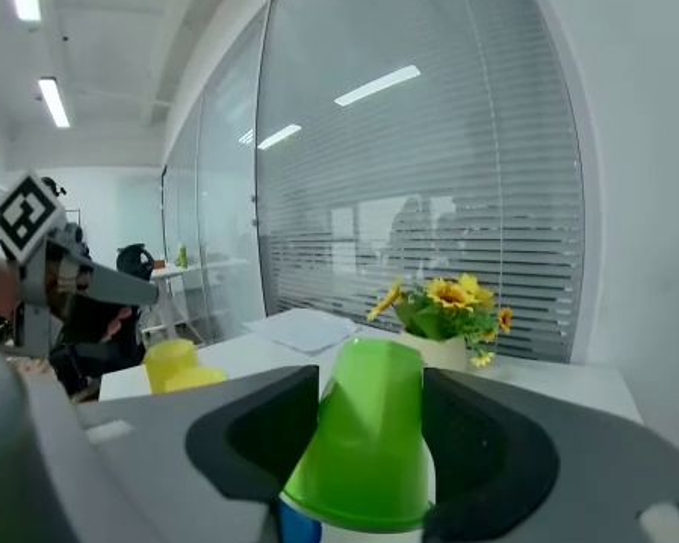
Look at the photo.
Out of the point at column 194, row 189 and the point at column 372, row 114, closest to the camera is the point at column 372, row 114.
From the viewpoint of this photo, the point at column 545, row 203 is 0.306 metres away.
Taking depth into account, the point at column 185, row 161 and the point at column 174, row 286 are 1.685 metres apart.
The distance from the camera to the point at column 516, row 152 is 0.321 metres.
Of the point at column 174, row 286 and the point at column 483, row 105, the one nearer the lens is the point at column 483, row 105.
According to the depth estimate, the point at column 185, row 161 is 2.004 metres from the camera.
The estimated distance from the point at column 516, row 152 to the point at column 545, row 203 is 0.114 metres.
